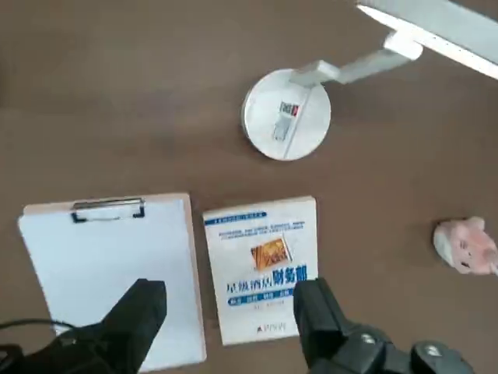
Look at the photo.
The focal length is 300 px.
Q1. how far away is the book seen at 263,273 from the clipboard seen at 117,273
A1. 22.1 cm

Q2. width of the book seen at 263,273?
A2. 17.0 cm

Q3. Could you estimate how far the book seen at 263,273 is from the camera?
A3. 47.7 cm

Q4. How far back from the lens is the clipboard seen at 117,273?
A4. 44.5 cm

